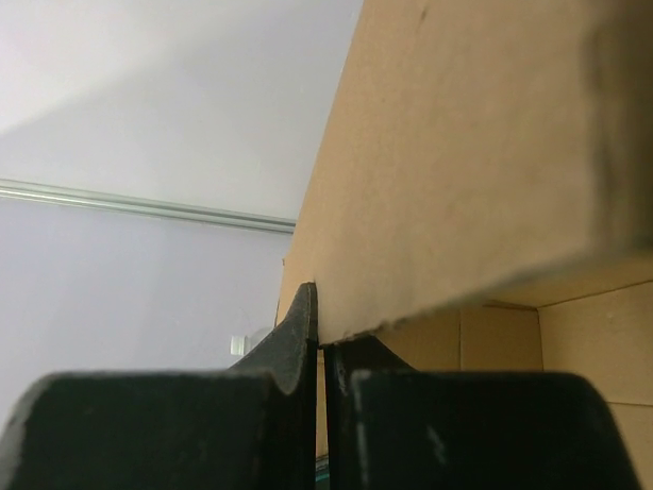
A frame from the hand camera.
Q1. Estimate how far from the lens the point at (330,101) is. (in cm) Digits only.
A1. 67.1

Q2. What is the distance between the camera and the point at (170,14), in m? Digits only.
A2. 0.550

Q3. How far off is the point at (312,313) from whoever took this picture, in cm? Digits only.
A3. 11.7

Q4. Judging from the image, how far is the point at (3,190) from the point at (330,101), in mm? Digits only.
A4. 759

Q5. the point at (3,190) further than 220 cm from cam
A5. No

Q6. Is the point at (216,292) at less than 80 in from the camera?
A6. Yes

